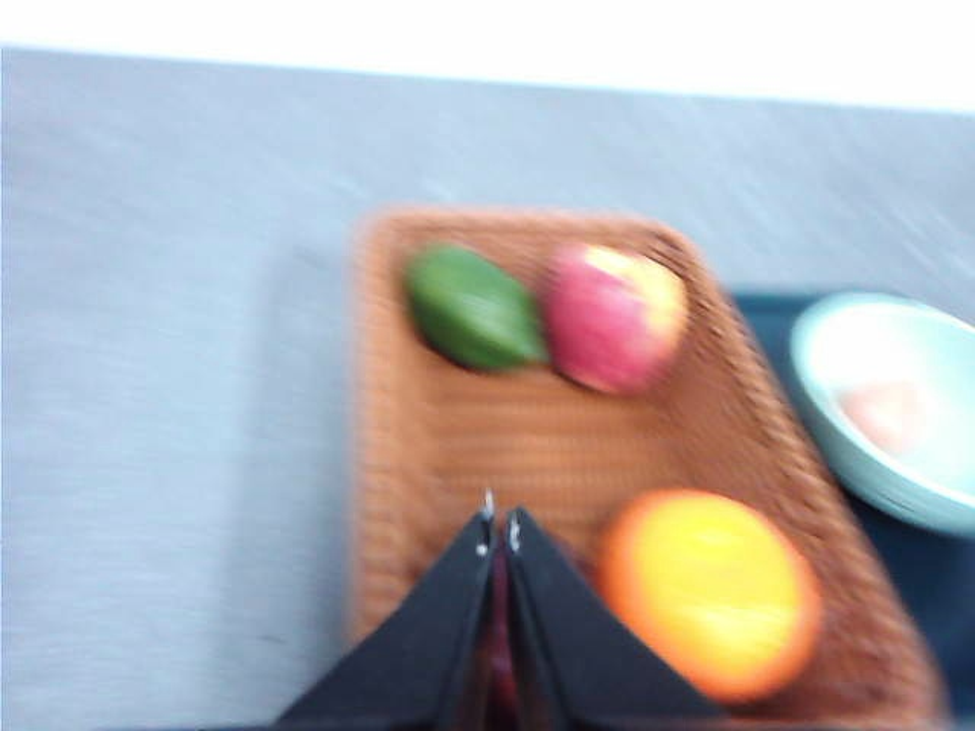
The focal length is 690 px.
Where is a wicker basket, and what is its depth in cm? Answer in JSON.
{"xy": [445, 433], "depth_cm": 35.9}
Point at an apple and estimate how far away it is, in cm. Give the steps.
Location: (614, 305)
Edges: (543, 304), (682, 337)
Span in pixels = sqrt((682 - 543)**2 + (337 - 304)**2) = 143 px
Actual span ~ 7.6 cm
Distance = focal length * actual span / span in pixels = 690 * 7.6 / 143 = 36.7 cm
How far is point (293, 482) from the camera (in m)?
0.341
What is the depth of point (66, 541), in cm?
30.7
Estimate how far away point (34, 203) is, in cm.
46.8
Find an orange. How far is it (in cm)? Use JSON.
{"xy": [703, 577], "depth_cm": 25.4}
